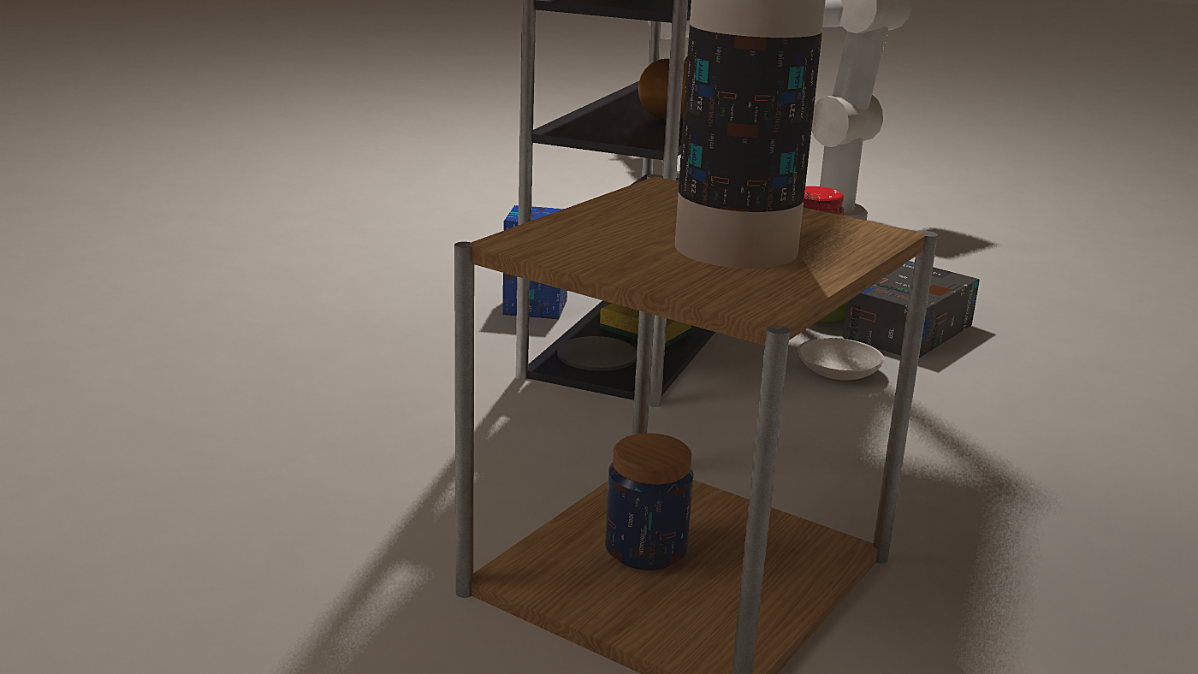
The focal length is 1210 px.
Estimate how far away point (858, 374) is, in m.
1.348
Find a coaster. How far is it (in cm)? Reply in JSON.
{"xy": [596, 353], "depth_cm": 138.3}
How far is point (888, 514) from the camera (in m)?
1.007
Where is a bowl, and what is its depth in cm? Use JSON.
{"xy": [840, 357], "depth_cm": 142.2}
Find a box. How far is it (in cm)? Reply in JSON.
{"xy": [889, 308], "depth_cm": 144.2}
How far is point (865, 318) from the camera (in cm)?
146.7
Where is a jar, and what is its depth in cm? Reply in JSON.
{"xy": [649, 501], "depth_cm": 94.8}
